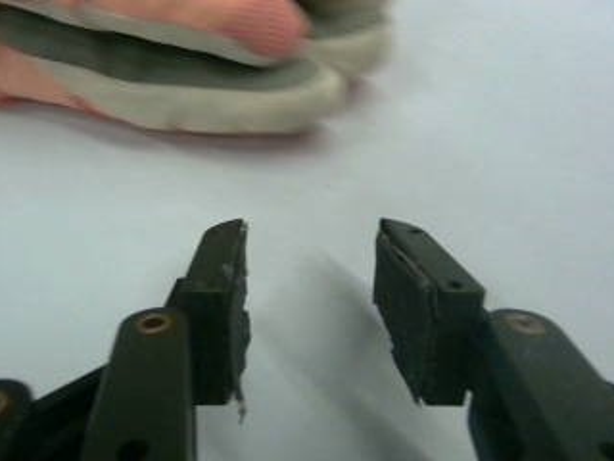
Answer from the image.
(1) How much extra distance from the camera does the spot at pixel (543,271) have compared with the spot at pixel (12,339)?
Solution: The range offset of the spot at pixel (543,271) beyond the spot at pixel (12,339) is 2.1 cm.
(2) Tell me how far into the scene the gloves seen at (187,77) sits, measured from the camera.
Solution: The z-distance from the camera to the gloves seen at (187,77) is 13.7 cm.
(3) How much is the distance from the gloves seen at (187,77) to the spot at pixel (507,146)?
Solution: distance from the gloves seen at (187,77) to the spot at pixel (507,146) is roughly 12.1 cm
(4) Which one is less deep in the scene, the spot at pixel (507,146) or the spot at pixel (478,339)?
Solution: Of the spot at pixel (507,146) and the spot at pixel (478,339), the shallower in depth is the spot at pixel (478,339).
(5) Please verify whether the lens is less than 29 cm from the spot at pixel (495,210).
Solution: Yes
(6) At what distance from the camera does the spot at pixel (135,198) appear?
Solution: By my estimate, the spot at pixel (135,198) is 14.4 cm from the camera.
(7) What depth does the camera see the spot at pixel (565,48) at?
Solution: Relative to the camera, the spot at pixel (565,48) sits at a depth of 19.5 cm.
